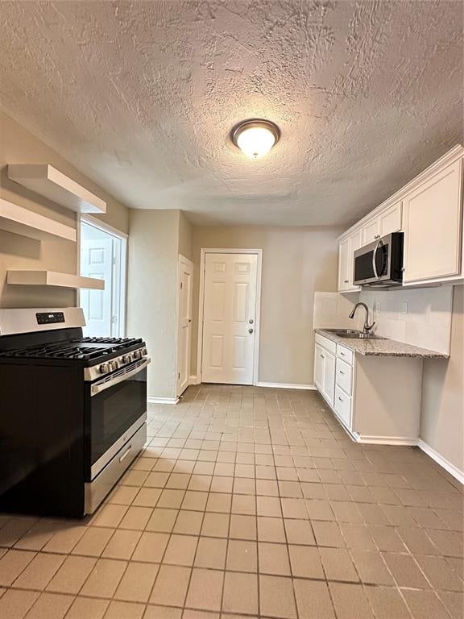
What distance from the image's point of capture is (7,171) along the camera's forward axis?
72.6 inches

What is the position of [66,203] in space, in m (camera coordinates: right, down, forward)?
(-1.25, -0.80, 2.30)

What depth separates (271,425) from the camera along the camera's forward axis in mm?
3109

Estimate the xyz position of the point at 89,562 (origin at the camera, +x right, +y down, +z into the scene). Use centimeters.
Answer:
(-69, 121, 146)

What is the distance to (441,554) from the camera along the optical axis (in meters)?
1.56

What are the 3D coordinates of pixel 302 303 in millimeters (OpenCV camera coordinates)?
(1028, -88, 4449)

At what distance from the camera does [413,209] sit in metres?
2.36

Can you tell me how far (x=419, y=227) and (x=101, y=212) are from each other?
2.47 metres

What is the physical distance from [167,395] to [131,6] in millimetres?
3394

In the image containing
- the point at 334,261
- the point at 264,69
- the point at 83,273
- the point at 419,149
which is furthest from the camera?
the point at 334,261

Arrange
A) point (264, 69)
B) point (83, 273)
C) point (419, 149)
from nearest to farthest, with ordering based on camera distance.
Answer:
point (264, 69) → point (419, 149) → point (83, 273)

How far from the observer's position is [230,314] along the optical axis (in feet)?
14.9

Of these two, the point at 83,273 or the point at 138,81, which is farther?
the point at 83,273

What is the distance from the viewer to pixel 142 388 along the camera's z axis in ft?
8.15

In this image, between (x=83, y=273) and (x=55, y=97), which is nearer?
(x=55, y=97)

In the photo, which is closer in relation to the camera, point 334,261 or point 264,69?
point 264,69

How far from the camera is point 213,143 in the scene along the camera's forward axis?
2.11 m

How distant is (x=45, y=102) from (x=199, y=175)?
4.00 ft

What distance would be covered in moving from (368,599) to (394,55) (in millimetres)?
2364

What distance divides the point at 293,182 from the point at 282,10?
169cm

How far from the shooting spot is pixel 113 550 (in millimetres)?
1535

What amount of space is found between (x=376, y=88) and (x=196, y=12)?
944 mm

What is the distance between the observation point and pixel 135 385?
7.72 ft
